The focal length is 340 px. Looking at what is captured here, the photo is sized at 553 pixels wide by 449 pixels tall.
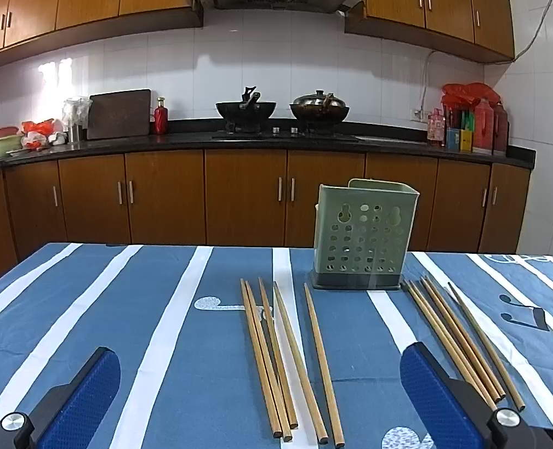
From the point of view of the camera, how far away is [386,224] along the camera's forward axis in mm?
425

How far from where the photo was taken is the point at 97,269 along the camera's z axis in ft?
1.54

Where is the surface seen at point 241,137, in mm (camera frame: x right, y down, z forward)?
(-160, -406, 1542)

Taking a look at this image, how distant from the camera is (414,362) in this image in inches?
3.96

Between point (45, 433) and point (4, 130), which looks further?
point (4, 130)

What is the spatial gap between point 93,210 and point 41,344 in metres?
1.36

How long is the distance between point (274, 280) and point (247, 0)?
71.08 inches

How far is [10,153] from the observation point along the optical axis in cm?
154.4

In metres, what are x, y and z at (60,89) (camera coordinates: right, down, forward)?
(-1.395, -0.925, 1.769)

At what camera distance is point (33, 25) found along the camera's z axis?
130.9 centimetres

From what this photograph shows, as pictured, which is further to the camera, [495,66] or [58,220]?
[495,66]

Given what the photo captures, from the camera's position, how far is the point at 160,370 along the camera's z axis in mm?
278

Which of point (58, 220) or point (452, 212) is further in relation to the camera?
point (452, 212)

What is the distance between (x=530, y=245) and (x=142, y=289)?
7.050 feet

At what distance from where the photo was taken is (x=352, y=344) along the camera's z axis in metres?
0.33

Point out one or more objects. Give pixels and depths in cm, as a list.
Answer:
- dark counter [262, 142]: 147.5 cm
- green perforated utensil holder [364, 234]: 42.9 cm

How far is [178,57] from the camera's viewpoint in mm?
1818

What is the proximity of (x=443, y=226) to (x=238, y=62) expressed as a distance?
150.2 centimetres
